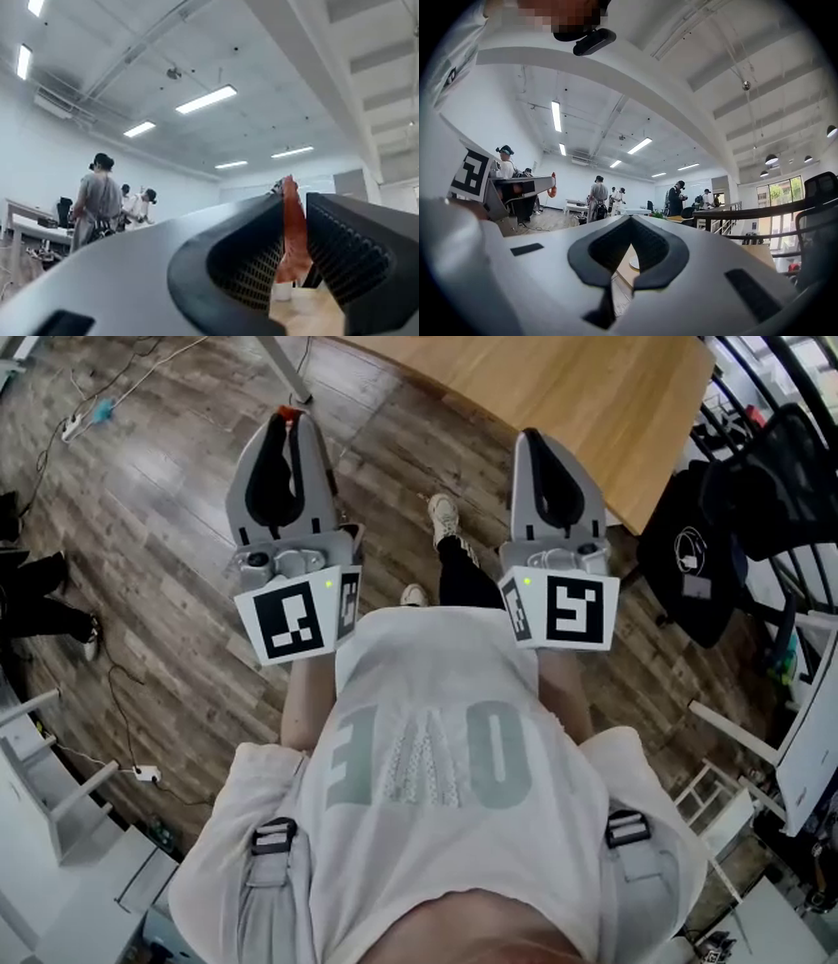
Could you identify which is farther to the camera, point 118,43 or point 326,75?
point 118,43

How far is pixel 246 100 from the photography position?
4466 millimetres

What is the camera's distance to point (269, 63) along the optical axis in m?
3.204

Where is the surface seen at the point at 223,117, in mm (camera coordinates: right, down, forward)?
(333, -1312, 5411)

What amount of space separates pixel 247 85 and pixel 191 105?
1366 mm

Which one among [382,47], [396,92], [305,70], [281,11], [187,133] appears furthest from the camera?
[187,133]

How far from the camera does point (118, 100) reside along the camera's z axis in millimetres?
5204

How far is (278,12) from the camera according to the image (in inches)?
33.90

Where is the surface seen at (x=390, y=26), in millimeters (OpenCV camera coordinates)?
(2690, -2097, 1723)

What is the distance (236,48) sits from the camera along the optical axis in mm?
3001

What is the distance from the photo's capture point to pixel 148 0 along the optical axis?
7.377 ft

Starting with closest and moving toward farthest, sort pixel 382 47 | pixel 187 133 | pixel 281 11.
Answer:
1. pixel 281 11
2. pixel 382 47
3. pixel 187 133

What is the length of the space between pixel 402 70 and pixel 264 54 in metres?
3.035

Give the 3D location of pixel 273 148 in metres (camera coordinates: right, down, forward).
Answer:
(2.145, -0.610, 6.857)

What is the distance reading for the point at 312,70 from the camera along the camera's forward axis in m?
1.262

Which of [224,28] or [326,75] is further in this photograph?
[224,28]

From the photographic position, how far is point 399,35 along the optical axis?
180.9 cm

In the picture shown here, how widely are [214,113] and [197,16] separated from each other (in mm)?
2879

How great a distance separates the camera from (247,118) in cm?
530.5

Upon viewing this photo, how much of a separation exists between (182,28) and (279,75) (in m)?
1.999

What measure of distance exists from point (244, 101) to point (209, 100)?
1685 millimetres

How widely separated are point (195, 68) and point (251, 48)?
1.198 m

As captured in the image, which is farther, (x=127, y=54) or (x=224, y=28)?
(x=127, y=54)
